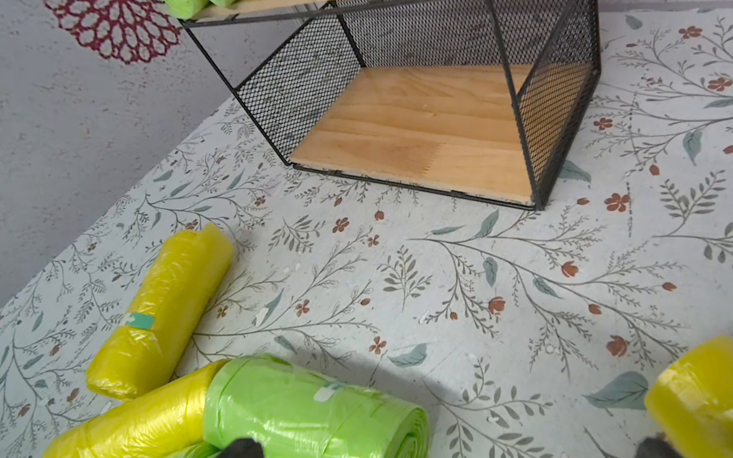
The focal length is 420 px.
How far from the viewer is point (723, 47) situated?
298 millimetres

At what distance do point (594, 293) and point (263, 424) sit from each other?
207mm

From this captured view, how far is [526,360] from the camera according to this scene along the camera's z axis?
239 millimetres

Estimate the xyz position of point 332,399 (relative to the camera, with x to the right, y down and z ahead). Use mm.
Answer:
(-16, 87, 236)

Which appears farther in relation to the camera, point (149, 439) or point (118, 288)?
point (118, 288)

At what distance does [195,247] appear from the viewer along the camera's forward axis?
0.398m

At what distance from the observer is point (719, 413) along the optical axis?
0.467 feet

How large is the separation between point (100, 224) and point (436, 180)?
1.618 feet

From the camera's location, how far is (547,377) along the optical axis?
0.226m

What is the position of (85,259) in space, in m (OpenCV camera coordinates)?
(-0.333, 0.035, 0.586)

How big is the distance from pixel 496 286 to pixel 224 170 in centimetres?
40.2

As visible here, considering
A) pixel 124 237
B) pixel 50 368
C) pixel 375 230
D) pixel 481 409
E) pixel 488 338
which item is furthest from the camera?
pixel 124 237

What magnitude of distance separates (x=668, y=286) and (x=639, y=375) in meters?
0.055

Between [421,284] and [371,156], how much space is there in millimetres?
150

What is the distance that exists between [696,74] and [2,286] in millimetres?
867

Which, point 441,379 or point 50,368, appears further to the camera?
point 50,368

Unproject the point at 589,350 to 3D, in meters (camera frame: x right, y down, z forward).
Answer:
(0.130, 0.066, 0.222)

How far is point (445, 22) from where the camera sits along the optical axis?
0.539 meters

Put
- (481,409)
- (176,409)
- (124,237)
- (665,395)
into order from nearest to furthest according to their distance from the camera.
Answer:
(665,395), (481,409), (176,409), (124,237)

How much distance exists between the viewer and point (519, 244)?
288 millimetres

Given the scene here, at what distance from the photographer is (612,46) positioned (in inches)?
14.37

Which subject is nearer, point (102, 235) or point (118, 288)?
point (118, 288)

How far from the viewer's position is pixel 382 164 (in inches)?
15.64
